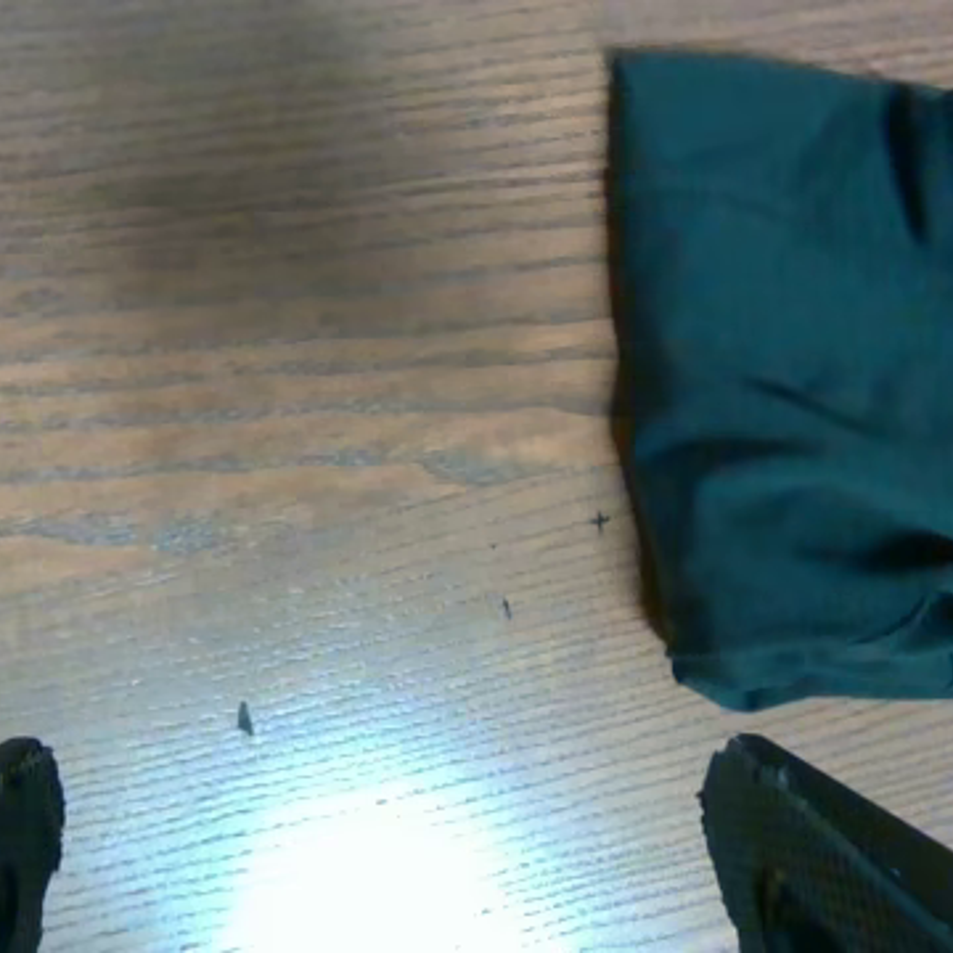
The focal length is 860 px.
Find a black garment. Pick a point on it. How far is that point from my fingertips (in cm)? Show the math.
Where the fingertips would meet: pixel (379, 782), depth ≈ 9.5 cm
Black garment: pixel (938, 533), depth ≈ 25.2 cm
Forward = object depth - fingertip depth = 25.2 - 9.5 = 15.7 cm
Right of the fingertips ≈ 16.3 cm
Down from the fingertips ≈ -1.7 cm
Total distance = sqrt(forward^2 + right^2 + down^2) = sqrt(15.7^2 + 16.3^2 + (-1.7)^2) = 22.7 cm
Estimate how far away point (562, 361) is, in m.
0.26
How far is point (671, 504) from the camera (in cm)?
24.9
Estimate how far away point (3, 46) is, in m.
0.24
